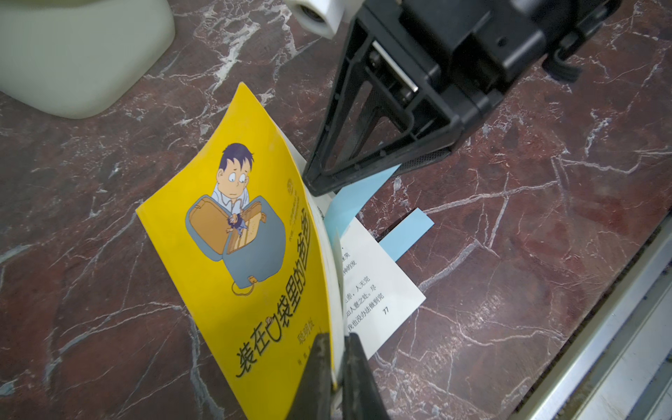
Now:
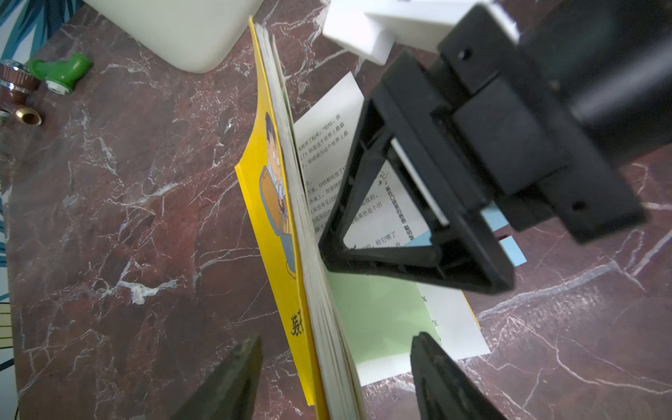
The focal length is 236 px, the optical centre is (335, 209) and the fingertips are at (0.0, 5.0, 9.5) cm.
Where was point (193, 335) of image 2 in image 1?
out of view
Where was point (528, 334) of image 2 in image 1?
[435, 317]
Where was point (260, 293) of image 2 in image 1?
[156, 358]
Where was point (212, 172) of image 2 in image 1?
[88, 223]
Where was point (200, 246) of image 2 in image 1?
[62, 320]
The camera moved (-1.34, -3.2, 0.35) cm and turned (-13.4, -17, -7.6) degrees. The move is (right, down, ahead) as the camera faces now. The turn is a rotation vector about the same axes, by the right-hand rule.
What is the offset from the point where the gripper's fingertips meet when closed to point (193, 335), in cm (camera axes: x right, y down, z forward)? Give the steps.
Same point in image 1: out of view, so can't triangulate
Depth ~ 24.1 cm
Right of the camera ~ -14.6 cm
Down from the camera ~ 12.2 cm
From the fingertips = (right, down, depth) - fingertips = (-14.6, 12.2, 24.1) - (0.0, 5.0, 9.5) = (-14.6, 7.2, 14.6) cm
Between the fingers? no
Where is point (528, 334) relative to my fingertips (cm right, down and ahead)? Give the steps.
Same point in image 1: (435, 317)
Lens distortion: small
Corrected for the turn = (435, 317) rotated by (13.4, 17, 7.6) degrees = (504, 286)
Disparity in y = 286 - 334 = -48 px
Pixels from centre = 286 - 209 = 77 px
Depth = (focal length * move down - pixels from centre * move ahead) / disparity = (236 * (-3.2) - 77 * 0.35) / (-48) = (-755.2 - 26.95) / (-48) = -782.15 / (-48) = 16.3 cm
Right of the camera ~ 13.4 cm
Down from the camera ~ 8.2 cm
From the fingertips = (right, down, depth) - fingertips = (13.4, 8.2, 16.3) - (0.0, 5.0, 9.5) = (13.4, 3.2, 6.8) cm
Between the fingers? no
